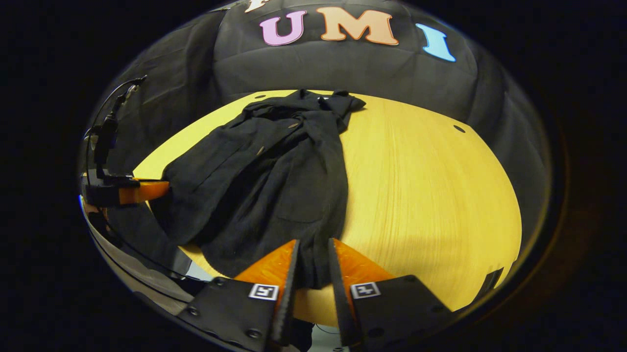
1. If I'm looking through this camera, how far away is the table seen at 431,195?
about 7.0 inches
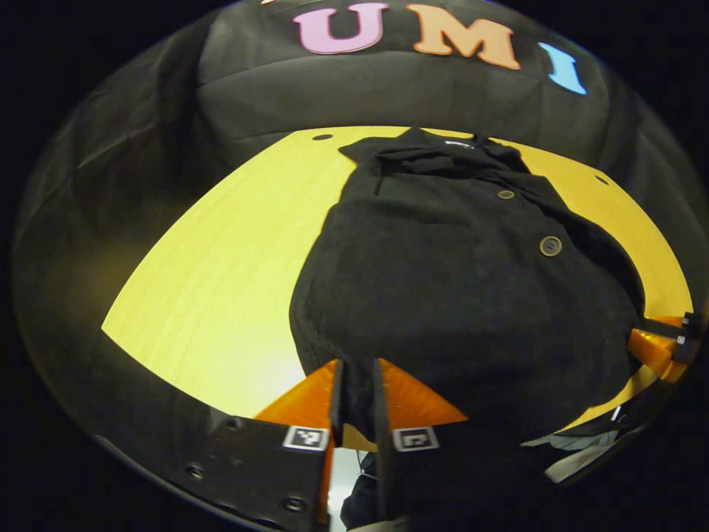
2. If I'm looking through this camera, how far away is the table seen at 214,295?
about 7.5 inches
